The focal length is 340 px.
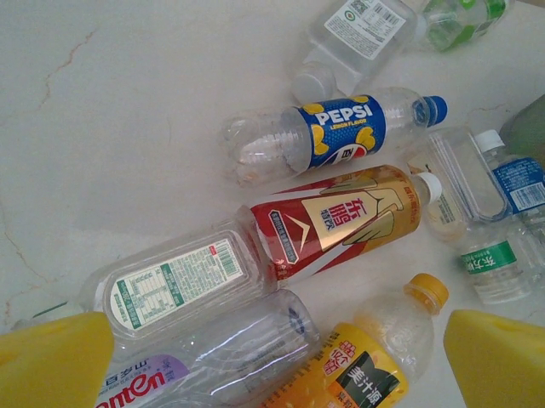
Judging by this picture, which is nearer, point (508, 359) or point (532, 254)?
point (508, 359)

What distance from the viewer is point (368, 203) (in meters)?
0.248

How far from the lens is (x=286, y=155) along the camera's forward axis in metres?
0.266

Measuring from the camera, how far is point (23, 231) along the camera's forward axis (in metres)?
0.244

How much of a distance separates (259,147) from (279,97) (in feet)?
0.358

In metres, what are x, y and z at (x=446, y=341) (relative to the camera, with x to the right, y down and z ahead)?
(0.049, 0.039, 0.094)

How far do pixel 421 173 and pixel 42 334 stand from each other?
0.982 ft

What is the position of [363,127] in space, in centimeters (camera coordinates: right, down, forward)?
(7.7, -6.4, 28.4)

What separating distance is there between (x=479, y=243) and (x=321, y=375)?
18.8cm

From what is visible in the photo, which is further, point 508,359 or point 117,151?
point 117,151

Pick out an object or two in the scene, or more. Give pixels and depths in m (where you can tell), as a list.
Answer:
- blue Pepsi bottle (341,132): 0.276 m
- orange juice bottle (366,361): 0.215 m
- white label (174,285): 0.202 m
- blue-labelled water bottle (515,183)

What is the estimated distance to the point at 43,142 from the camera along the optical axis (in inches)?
10.59

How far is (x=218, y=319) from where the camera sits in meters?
0.215

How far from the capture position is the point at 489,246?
29.3cm

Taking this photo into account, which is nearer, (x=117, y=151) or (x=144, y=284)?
(x=144, y=284)

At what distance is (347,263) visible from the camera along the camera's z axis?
0.980ft

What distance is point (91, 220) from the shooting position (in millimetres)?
259

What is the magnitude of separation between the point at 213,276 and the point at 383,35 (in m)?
0.295
